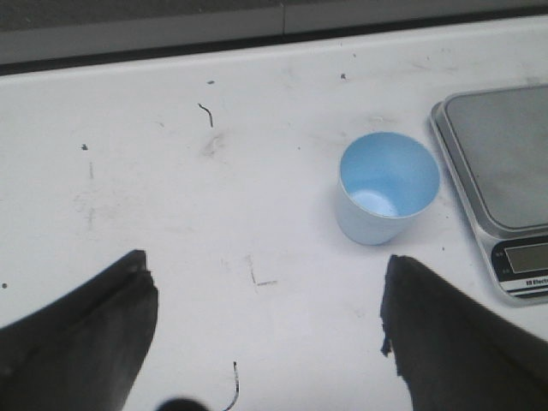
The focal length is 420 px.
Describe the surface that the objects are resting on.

They are resting on a white tabletop with scattered dark marks and scuffs.

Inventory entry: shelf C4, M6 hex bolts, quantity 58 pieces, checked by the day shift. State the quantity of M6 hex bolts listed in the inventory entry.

The entry lists 58 pieces of M6 hex bolts.

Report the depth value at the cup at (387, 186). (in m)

0.381 m.

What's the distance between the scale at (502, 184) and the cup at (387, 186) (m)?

0.093 m.

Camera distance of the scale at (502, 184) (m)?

0.359 m.

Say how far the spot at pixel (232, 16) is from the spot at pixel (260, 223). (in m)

0.230 m.

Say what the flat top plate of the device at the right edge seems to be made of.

It seems to be made of brushed metal, perhaps stainless steel.

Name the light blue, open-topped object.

A cup

